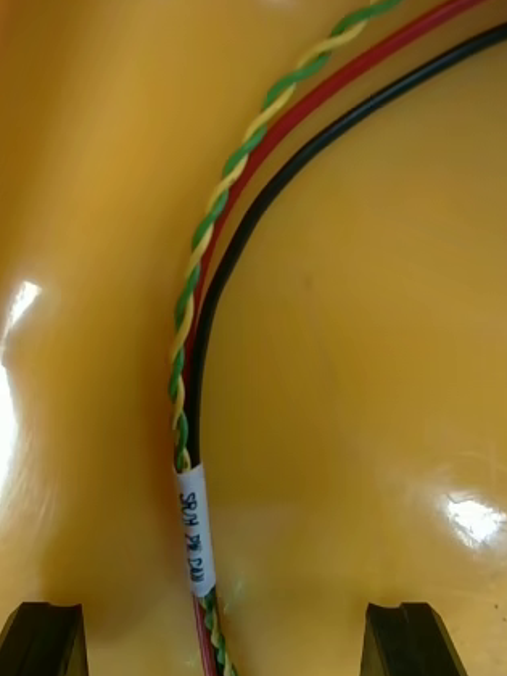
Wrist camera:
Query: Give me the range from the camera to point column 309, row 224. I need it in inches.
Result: 3.3 inches
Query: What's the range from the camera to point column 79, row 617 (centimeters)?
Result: 10.2 centimeters
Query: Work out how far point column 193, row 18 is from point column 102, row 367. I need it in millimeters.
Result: 47 millimeters
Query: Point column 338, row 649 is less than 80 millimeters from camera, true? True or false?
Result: false
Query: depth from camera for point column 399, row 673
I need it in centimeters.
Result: 9.0 centimeters
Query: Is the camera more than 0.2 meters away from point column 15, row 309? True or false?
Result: false
